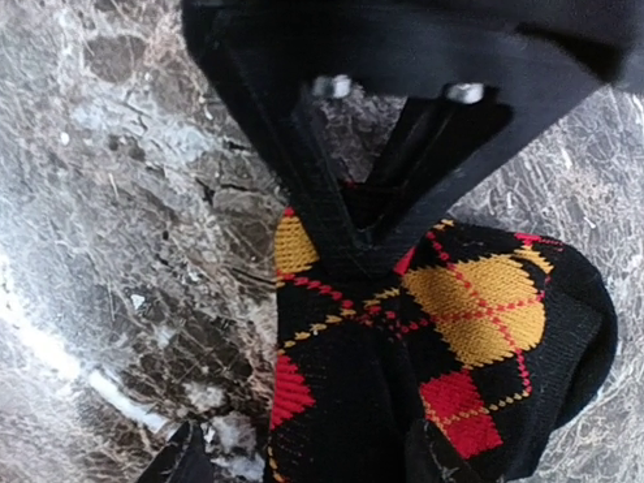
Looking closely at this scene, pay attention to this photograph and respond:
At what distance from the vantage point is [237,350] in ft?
0.382

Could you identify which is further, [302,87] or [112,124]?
[112,124]

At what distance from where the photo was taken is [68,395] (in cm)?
10.0

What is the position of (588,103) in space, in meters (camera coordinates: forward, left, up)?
(0.171, -0.121, 0.062)

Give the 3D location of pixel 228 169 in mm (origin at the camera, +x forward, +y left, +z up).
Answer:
(117, 25, 19)

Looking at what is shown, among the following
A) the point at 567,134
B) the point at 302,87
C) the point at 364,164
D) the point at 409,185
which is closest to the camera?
the point at 302,87

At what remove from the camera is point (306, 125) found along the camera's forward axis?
0.231ft

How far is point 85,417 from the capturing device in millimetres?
101

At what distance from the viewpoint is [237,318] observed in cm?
11.7

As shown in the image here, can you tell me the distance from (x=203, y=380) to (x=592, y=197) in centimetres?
16.8

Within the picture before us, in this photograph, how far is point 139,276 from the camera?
10.8cm

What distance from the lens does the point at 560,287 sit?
0.439 feet

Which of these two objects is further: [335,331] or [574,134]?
[574,134]

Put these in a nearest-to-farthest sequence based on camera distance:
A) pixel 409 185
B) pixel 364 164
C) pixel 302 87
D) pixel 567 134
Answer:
pixel 302 87 < pixel 409 185 < pixel 364 164 < pixel 567 134

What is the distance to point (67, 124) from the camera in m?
0.102

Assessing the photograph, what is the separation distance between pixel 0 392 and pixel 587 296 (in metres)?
0.184

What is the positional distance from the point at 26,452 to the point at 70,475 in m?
0.014

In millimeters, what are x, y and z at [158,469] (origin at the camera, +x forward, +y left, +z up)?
(74, 31, -44)

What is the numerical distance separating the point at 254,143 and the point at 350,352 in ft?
0.179

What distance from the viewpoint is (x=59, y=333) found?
100mm

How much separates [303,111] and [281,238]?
4.9 centimetres

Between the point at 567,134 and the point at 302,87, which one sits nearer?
the point at 302,87

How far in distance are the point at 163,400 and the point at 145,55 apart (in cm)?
9.5
